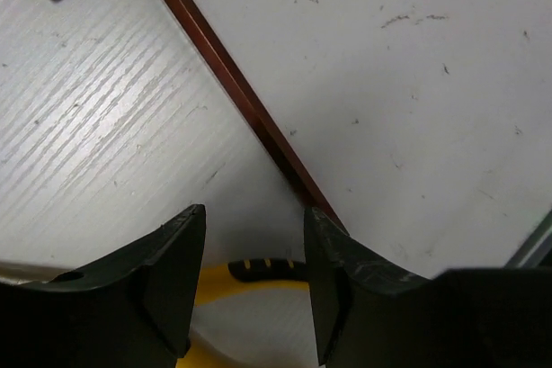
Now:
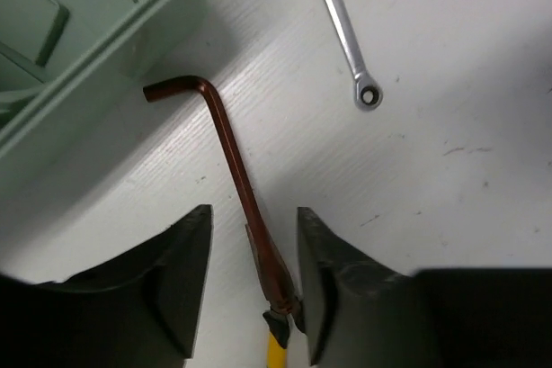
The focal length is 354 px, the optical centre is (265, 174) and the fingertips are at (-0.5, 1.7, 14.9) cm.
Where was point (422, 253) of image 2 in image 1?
[370, 183]
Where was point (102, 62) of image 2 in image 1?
out of view
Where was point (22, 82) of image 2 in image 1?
out of view
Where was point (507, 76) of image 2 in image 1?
out of view
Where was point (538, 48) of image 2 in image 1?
out of view
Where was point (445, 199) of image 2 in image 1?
[394, 96]
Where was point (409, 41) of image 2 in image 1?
out of view
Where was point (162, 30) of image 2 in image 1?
out of view
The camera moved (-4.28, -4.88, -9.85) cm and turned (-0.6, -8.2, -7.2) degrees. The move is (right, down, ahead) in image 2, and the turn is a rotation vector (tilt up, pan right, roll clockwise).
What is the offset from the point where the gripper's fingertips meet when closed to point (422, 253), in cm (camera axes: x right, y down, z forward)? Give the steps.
Same point in image 1: (370, 183)
Lens distortion: small
Corrected for the turn = (370, 183) rotated by (0.6, 8.2, 7.2) degrees = (426, 197)
Shift in y = 197 - 253 = -56 px
Pixels from centre = 197 - 174 = 23 px
Depth = (focal length × move down - pixels from centre × move ahead) / shift = (354 × (-4.88) - 23 × (-9.85)) / (-56) = (-1727.52 - (-226.55)) / (-56) = -1500.97 / (-56) = 26.8 cm
Right of the camera = (x - centre x) × depth / focal length = (422 - 265) × 26.8 / 354 = 11.9 cm
Down from the camera = (y - centre y) × depth / focal length = (253 - 174) × 26.8 / 354 = 6.0 cm
Offset = (right, down, depth) - fingertips = (11.9, 6.0, 26.8) - (-0.5, 1.7, 14.9) = (12.4, 4.3, 11.9) cm
If I closed now, would that point be between the fingertips? no
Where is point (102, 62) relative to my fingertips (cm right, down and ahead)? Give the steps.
Same point in image 1: out of view, so can't triangulate
Estimated depth ≈ 13.3 cm
Right of the camera = (x - centre x) × depth / focal length = (102 - 265) × 13.3 / 354 = -6.1 cm
Down from the camera = (y - centre y) × depth / focal length = (62 - 174) × 13.3 / 354 = -4.2 cm
Offset = (right, down, depth) - fingertips = (-6.1, -4.2, 13.3) - (-0.5, 1.7, 14.9) = (-5.6, -5.9, -1.6) cm
If I closed now, would that point be between the fingertips? no
